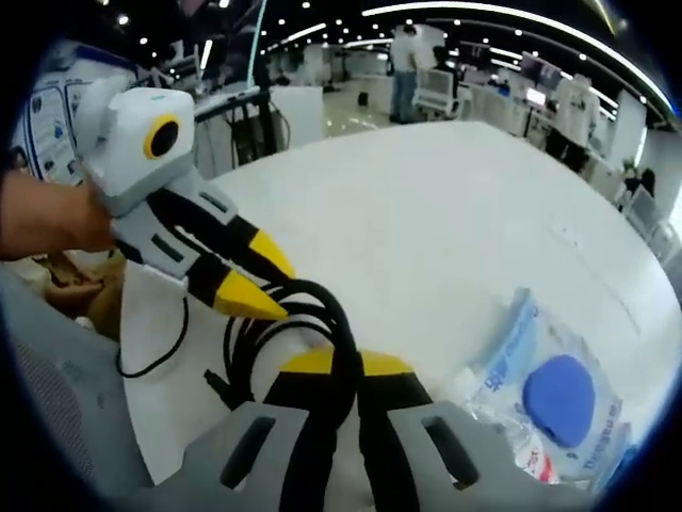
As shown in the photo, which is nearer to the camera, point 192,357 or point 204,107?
point 192,357

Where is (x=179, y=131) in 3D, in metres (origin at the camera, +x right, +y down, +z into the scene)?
(-0.102, -0.074, 0.096)

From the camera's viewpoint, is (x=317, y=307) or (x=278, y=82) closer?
(x=317, y=307)

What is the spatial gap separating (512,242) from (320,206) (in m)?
0.249

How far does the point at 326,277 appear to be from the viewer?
0.664 ft

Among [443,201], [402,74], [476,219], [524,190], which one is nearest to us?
[476,219]

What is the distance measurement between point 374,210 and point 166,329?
26.7 centimetres

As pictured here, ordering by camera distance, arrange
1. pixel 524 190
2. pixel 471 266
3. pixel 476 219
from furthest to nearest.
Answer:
pixel 524 190 → pixel 476 219 → pixel 471 266

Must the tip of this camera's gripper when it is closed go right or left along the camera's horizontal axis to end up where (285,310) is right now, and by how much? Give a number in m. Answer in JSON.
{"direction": "left", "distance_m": 0.051}

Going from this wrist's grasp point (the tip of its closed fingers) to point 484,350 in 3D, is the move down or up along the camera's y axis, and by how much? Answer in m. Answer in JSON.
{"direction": "down", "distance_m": 0.023}

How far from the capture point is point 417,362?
145mm

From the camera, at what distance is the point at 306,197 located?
0.962ft

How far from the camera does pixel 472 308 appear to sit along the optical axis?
0.561ft

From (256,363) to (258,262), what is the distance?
0.252 feet

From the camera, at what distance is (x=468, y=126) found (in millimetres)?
628

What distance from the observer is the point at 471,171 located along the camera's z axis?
35.6 centimetres

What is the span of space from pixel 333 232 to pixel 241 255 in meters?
0.116

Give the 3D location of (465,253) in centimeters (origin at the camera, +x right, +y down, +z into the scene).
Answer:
(12.7, 0.1, 21.6)

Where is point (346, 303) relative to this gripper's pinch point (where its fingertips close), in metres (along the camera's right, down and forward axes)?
(-0.010, -0.013, 0.055)

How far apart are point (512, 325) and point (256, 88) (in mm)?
574

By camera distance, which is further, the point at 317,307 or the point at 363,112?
the point at 363,112

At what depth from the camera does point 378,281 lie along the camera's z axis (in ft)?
0.648

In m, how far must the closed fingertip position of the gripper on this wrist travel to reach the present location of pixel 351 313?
0.050

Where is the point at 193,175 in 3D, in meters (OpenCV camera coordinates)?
(-0.116, -0.059, 0.138)

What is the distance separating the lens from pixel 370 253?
0.725 ft

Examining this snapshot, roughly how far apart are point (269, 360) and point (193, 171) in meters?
0.157

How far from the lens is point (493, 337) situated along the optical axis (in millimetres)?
149
